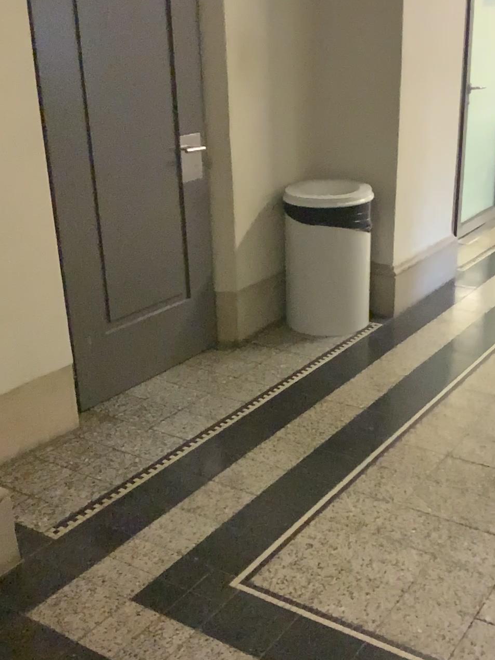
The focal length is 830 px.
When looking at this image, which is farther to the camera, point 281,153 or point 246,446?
point 281,153

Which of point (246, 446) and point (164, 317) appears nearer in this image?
point (246, 446)

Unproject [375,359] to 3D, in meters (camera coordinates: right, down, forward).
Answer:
(0.61, 0.14, 3.93)

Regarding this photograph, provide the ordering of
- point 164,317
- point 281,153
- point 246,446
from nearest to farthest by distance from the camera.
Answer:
point 246,446, point 164,317, point 281,153

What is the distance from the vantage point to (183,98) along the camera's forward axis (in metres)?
3.71

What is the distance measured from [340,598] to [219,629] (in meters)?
0.35

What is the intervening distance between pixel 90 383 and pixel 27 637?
142 centimetres

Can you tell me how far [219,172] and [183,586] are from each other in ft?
7.09

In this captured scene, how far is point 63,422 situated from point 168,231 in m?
1.02

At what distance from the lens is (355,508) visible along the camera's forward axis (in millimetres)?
2726

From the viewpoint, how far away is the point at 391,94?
164 inches

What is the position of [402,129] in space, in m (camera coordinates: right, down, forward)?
(0.80, -1.02, 4.25)

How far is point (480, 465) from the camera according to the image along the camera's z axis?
295 centimetres

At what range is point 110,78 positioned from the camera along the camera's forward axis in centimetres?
329

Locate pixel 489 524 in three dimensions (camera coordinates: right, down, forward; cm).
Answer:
(77, 62, 260)

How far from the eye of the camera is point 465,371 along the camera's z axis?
3743 millimetres

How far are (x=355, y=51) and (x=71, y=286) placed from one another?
2.00m

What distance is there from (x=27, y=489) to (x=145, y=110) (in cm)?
163

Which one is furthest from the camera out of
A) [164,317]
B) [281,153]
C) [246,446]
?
[281,153]

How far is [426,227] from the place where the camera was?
483 centimetres

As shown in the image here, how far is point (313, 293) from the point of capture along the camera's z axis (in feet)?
14.0

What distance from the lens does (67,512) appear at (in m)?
2.75
